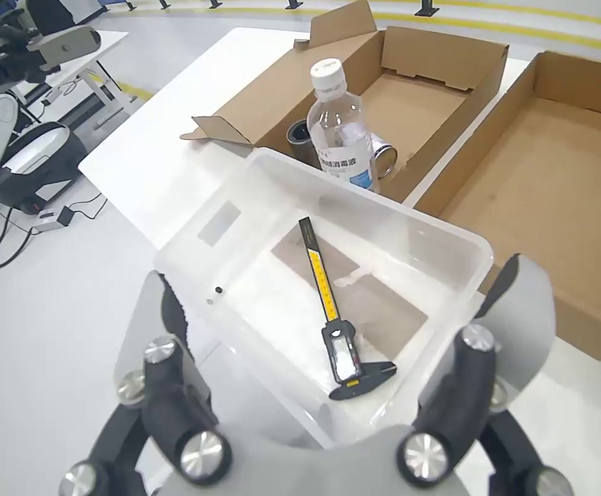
From where this photo was taken, how far away is point (356, 334), in cm? Answer in JSON.
Answer:
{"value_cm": 31.7}
Check if point (501, 24) is closer to camera than point (556, 46). Answer in JSON.
Answer:
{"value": false}
Is point (386, 377) more than 10 cm from where the picture was taken? Answer in JSON.
Answer:
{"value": true}
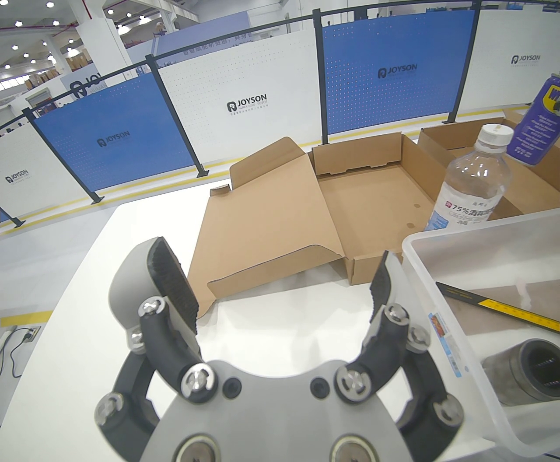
From where this photo was taken, how far away is point (146, 53), in cm? Answer in JSON.
Answer:
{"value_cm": 226.2}
Check if point (318, 235) is closer to camera than point (385, 57). Answer in JSON.
Answer:
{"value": true}
Is point (337, 158) more than 90 cm from where the picture was taken? Answer in JSON.
Answer:
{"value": false}
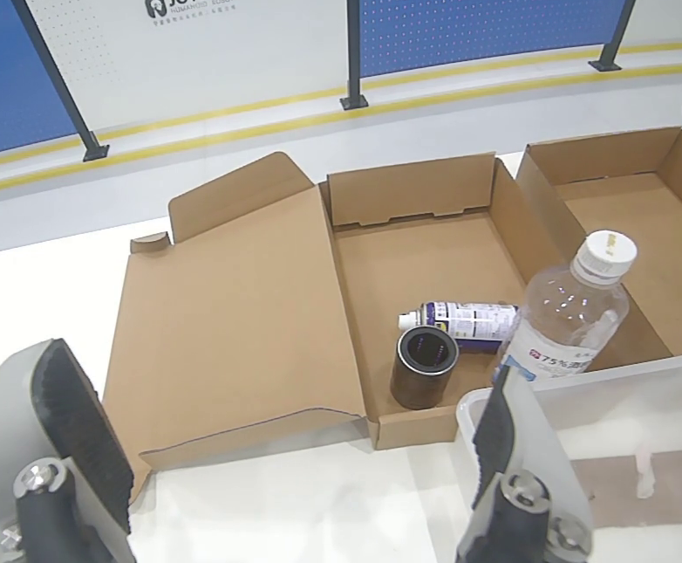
From where this photo was taken, how far away is point (416, 257), in cm? Answer in JSON.
Answer:
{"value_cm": 52.8}
Check if point (40, 209) is closer to camera than point (553, 168). Answer in JSON.
Answer:
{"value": false}
Is point (120, 348) more than 19 cm from where the picture was taken? Answer in JSON.
Answer:
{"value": true}
